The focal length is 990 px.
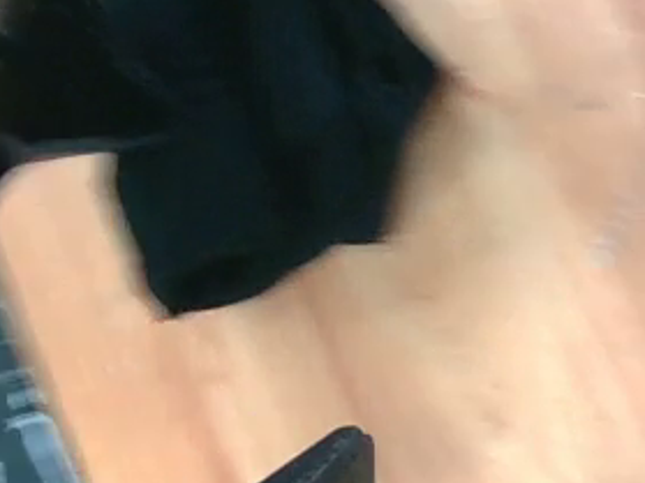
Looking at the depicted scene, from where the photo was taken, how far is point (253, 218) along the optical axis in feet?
1.12

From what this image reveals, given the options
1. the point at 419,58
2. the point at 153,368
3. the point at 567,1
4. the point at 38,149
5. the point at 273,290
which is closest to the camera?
the point at 38,149

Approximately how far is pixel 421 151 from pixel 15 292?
7.51 inches

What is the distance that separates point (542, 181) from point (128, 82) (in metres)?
0.13

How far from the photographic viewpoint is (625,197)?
0.30m

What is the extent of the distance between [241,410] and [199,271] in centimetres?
6.1

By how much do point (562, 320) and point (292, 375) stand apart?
106 millimetres

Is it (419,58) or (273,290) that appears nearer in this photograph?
(419,58)

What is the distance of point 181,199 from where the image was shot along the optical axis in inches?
13.72

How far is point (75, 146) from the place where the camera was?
0.29 meters

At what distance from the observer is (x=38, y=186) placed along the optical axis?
0.43m

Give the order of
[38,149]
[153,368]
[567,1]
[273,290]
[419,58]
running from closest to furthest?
[38,149], [567,1], [419,58], [273,290], [153,368]

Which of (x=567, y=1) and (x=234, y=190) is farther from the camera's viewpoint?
(x=234, y=190)

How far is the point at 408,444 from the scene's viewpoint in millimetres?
340

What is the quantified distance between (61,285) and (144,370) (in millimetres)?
51

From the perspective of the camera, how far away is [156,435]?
0.40 meters

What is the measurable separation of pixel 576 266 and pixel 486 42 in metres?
0.08

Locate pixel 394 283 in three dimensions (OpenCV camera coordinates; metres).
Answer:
(0.025, 0.014, 0.343)

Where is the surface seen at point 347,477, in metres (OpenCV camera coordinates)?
(0.003, 0.031, 0.129)

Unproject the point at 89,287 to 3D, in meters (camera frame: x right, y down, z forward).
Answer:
(-0.087, 0.019, 0.416)

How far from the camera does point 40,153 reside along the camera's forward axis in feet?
0.90

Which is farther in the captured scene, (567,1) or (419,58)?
(419,58)

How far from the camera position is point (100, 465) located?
0.42m
